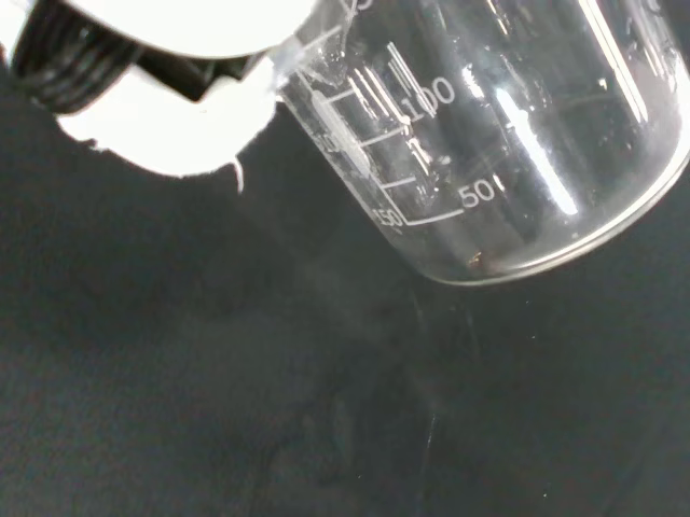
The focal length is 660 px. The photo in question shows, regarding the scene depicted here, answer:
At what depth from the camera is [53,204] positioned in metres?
0.26

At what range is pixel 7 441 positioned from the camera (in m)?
0.27

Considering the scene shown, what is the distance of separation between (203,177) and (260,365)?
0.303ft

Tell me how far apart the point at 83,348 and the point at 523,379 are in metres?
0.24

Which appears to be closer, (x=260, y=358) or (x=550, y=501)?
(x=260, y=358)

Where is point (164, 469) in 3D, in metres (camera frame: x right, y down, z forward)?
(-0.082, 0.094, 0.296)

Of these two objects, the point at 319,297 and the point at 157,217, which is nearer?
the point at 157,217

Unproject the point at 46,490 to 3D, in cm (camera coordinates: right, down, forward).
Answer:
(-12.4, 9.6, 27.4)

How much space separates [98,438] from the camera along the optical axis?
0.923 ft

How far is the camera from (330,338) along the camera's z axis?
0.33m

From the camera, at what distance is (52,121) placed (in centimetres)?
26.0

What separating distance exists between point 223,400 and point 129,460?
0.05 m

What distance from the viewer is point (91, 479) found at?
0.28 m

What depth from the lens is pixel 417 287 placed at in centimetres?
34.9

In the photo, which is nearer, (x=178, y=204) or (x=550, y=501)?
(x=178, y=204)

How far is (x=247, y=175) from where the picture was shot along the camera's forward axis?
299 millimetres

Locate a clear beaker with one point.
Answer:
(507,129)

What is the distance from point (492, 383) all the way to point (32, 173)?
0.26m
